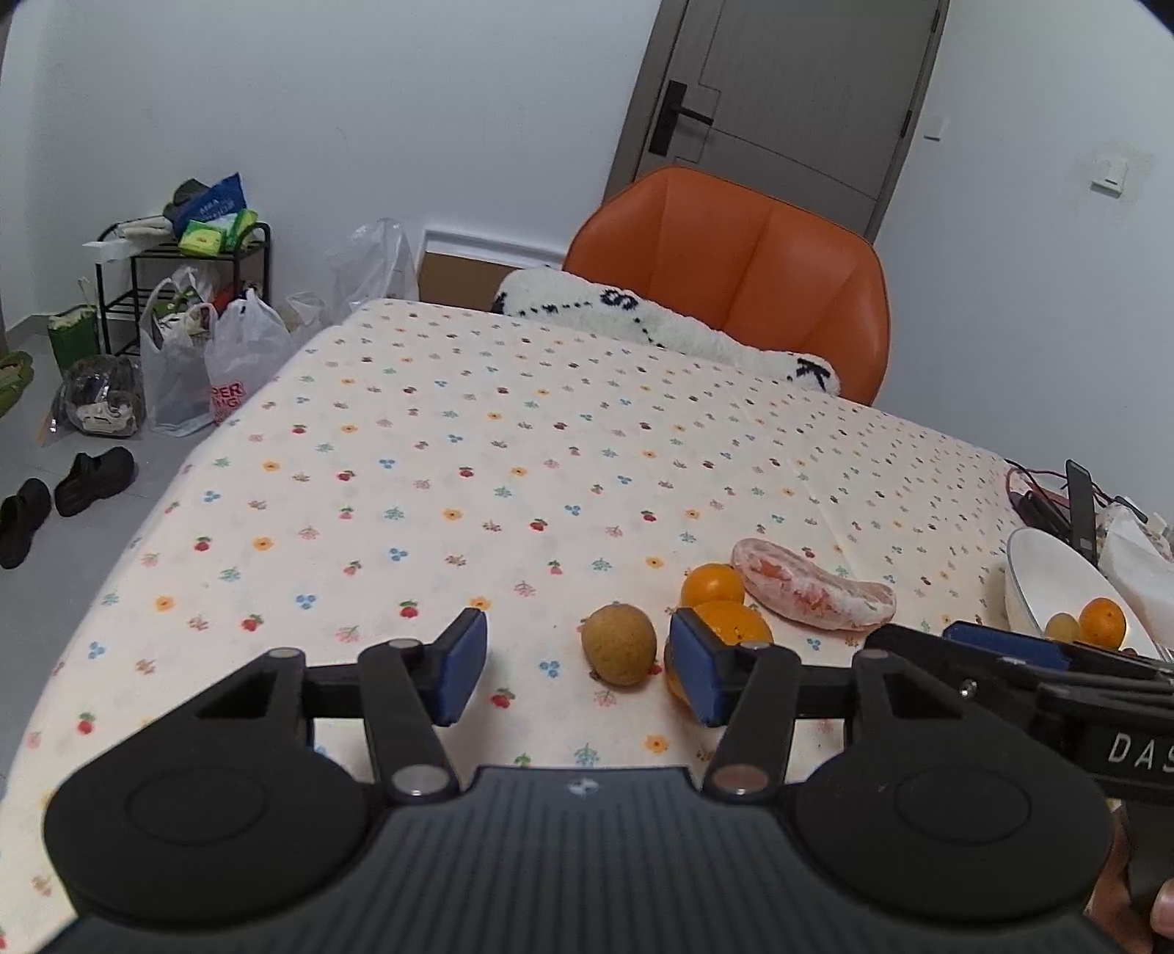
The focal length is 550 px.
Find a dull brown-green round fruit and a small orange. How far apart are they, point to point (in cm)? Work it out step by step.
Dull brown-green round fruit: pixel (617, 634), depth ≈ 17.5 cm
Small orange: pixel (715, 581), depth ≈ 20.6 cm
Difference in the image plane ≈ 4.2 cm
Depth difference = 20.6 - 17.5 = 3.1 cm
Straight-line distance = sqrt(difference in the image plane^2 + depth difference^2) = sqrt(4.2^2 + 3.1^2) = 5.2 cm
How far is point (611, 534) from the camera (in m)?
0.245
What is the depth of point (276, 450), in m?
0.231
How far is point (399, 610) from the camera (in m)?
0.183
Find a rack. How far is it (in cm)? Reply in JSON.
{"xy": [132, 299], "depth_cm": 138.0}
